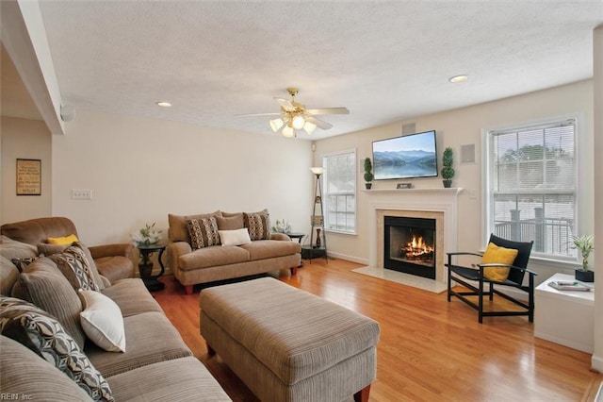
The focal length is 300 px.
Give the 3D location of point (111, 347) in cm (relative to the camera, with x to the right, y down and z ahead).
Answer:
(-92, 71, 148)

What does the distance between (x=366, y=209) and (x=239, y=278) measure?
2517 millimetres

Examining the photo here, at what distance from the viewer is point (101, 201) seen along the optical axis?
171 inches

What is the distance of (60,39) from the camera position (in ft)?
7.52

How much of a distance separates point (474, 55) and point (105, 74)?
3.38 metres

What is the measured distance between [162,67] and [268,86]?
3.41ft

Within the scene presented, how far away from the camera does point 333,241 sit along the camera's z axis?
243 inches

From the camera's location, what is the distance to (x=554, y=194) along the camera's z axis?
3359mm

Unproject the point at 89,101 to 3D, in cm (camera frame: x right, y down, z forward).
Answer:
(-266, -124, 381)

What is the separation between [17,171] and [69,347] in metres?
4.56

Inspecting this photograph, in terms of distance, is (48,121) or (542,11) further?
(48,121)

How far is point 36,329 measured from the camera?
0.97 m

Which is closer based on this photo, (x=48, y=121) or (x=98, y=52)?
(x=98, y=52)

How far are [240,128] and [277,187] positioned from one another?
1340mm

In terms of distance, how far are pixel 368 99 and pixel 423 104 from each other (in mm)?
783

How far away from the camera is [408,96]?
3.63m

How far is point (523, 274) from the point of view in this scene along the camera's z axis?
10.2 feet

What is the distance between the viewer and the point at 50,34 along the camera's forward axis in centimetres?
222

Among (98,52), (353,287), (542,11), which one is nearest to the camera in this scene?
(542,11)

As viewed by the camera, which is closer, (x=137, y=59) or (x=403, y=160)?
(x=137, y=59)

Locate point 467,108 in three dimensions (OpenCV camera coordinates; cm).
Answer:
(221, -123, 405)

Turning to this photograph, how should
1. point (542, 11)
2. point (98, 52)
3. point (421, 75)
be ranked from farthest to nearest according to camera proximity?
point (421, 75)
point (98, 52)
point (542, 11)

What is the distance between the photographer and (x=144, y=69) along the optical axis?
2.83m
